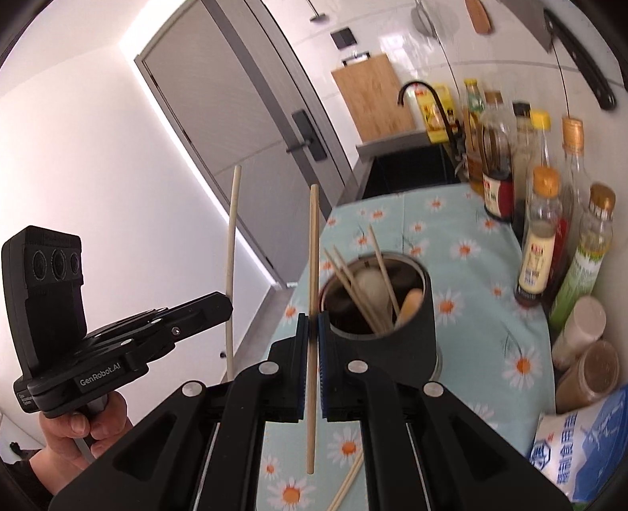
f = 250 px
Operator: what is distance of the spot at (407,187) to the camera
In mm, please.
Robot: Around 1016mm.
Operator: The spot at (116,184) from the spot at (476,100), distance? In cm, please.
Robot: Around 159.8cm.
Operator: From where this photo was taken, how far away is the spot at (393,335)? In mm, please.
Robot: Around 172mm.
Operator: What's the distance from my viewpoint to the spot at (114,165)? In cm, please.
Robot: Around 98.0cm.
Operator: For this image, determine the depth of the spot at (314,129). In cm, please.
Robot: Around 107.5cm.
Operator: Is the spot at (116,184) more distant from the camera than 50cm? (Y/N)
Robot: Y.
